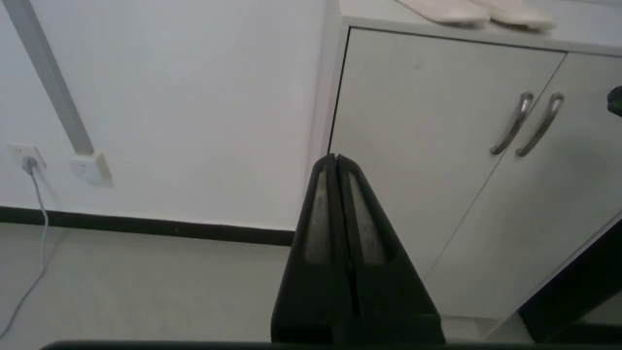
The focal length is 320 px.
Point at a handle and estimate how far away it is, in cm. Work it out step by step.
Position in the image: (498, 149)
Edges: (496, 155), (531, 93)
Size in pixels = √((531 - 496)² + (155 - 93)²) = 71 px
True size ≈ 8.7 cm
Distance from the camera = focal length × true size / size in pixels = 320 × 8.7 / 71 = 39.2 cm
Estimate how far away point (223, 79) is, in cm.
65.3
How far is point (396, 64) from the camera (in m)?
0.354
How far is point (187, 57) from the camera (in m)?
0.626
